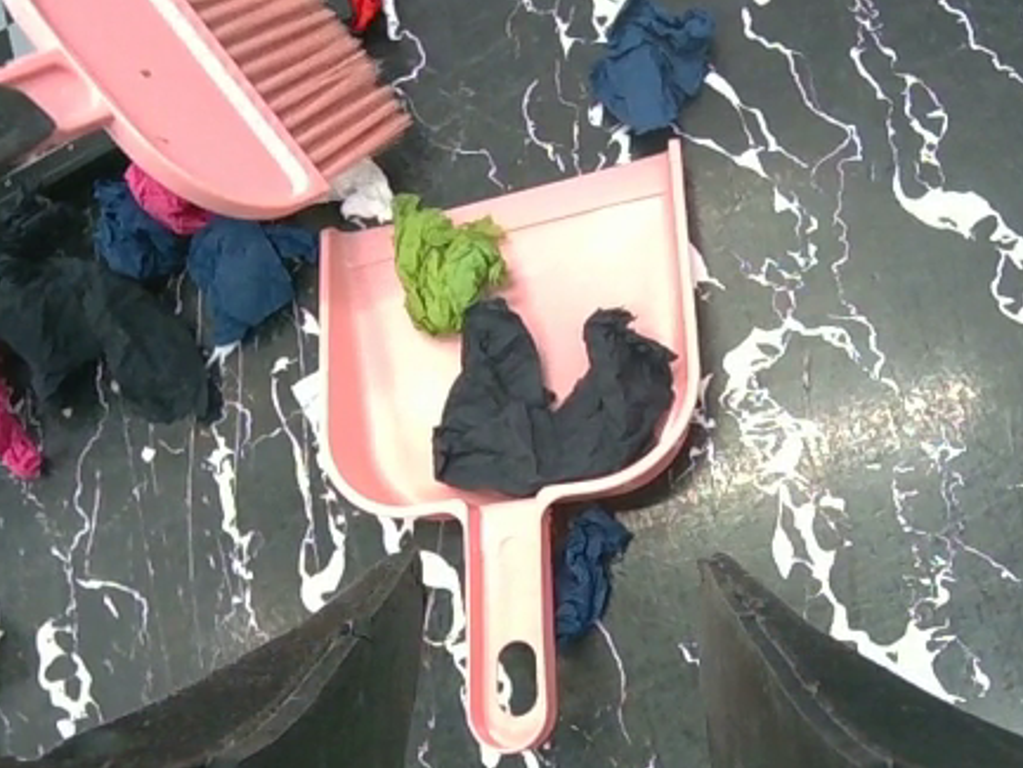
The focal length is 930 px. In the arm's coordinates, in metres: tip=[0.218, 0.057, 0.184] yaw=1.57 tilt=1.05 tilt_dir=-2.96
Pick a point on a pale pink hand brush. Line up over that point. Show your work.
Pale pink hand brush: pixel (168, 15)
Spot straight below the gripper: (713, 590)
Error right in the picture ≈ -0.149 m
Error up in the picture ≈ 0.174 m
Picture right, in the arm's axes = (cos(yaw), sin(yaw)) = (cos(1.57), sin(1.57)) = (0.001, 1.000)
Picture up, in the arm's axes = (-sin(yaw), cos(yaw)) = (-1.000, 0.001)
Move = error right × picture right + error up × picture up = -0.149 × (0.001, 1.000) + 0.174 × (-1.000, 0.001) = (-0.174, -0.149) m
New position = tip + move = (0.218, 0.057) + (-0.174, -0.149) = (0.044, -0.092) m
Distance to move = √((-0.174)² + (-0.149)²) = 0.229 m
Lined up before the move (within 0.02 m)? 0.229 ≥ 0.02, so no
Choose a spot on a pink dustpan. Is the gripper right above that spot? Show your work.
Pink dustpan: pixel (594, 244)
Spot straight below the gripper: (713, 590)
Error right in the picture ≈ -0.040 m
Error up in the picture ≈ 0.125 m
Picture right, in the arm's axes = (cos(yaw), sin(yaw)) = (cos(1.57), sin(1.57)) = (0.001, 1.000)
Picture up, in the arm's axes = (-sin(yaw), cos(yaw)) = (-1.000, 0.001)
Move = error right × picture right + error up × picture up = -0.040 × (0.001, 1.000) + 0.125 × (-1.000, 0.001) = (-0.125, -0.040) m
New position = tip + move = (0.218, 0.057) + (-0.125, -0.040) = (0.093, 0.017) m
Distance to move = √((-0.125)² + (-0.040)²) = 0.131 m
Lined up (within 0.02 m)? 0.131 ≥ 0.02, so no
